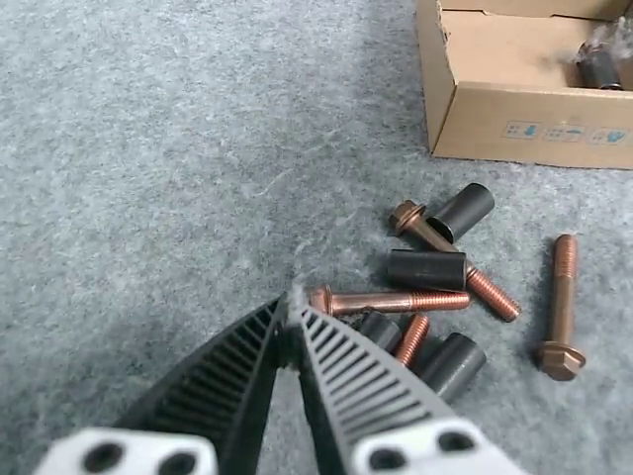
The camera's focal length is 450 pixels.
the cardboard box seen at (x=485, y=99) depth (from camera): 0.220 m
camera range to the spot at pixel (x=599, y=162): 0.251 m
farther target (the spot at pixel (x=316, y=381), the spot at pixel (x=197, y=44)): The spot at pixel (x=197, y=44)
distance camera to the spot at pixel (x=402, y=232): 0.224 m
